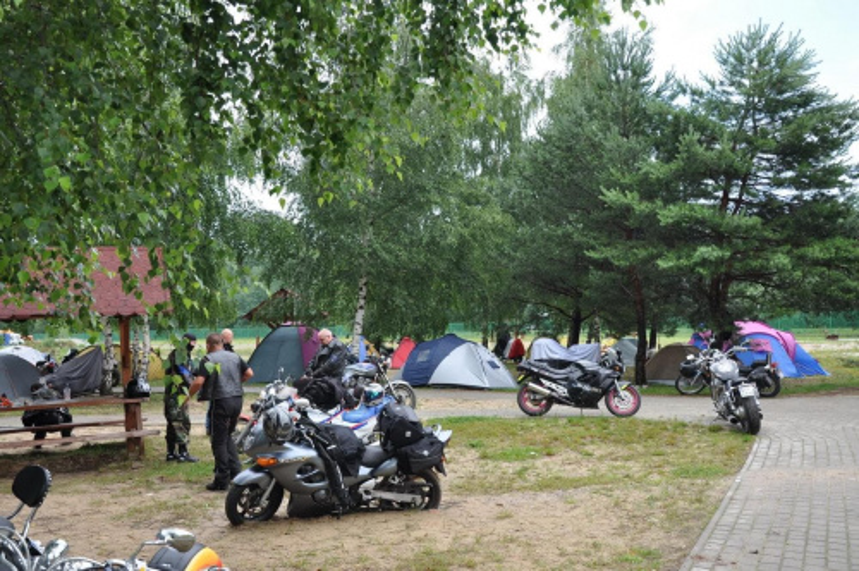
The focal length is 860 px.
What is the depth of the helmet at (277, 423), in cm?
730.1
